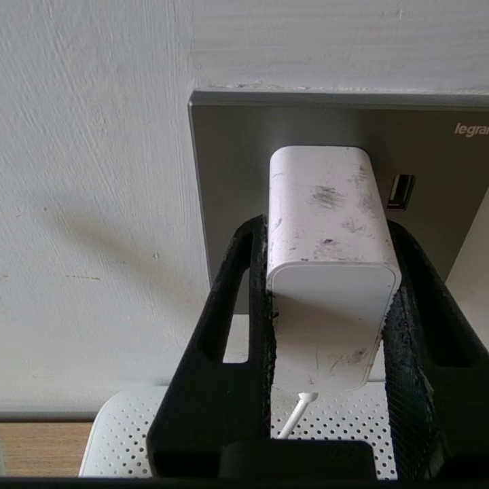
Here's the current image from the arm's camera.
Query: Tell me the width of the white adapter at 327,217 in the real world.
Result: 2.8cm.
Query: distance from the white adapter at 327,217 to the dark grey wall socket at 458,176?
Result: 5.1cm.
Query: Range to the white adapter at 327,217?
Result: 10.3cm.
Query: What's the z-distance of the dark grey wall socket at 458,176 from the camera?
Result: 13.0cm.
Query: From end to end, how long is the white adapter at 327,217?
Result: 6.9cm.
